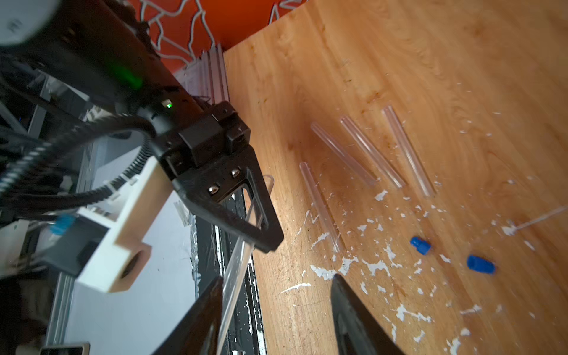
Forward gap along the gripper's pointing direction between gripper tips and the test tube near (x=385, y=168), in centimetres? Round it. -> 22 centimeters
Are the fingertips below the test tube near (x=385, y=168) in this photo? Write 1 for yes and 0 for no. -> 1
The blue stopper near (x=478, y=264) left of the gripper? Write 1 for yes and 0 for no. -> 0
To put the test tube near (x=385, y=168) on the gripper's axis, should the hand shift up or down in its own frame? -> down
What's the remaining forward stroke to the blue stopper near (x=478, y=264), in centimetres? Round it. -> 10 centimeters
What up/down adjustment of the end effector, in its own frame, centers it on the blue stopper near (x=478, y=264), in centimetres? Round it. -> 11 centimeters down
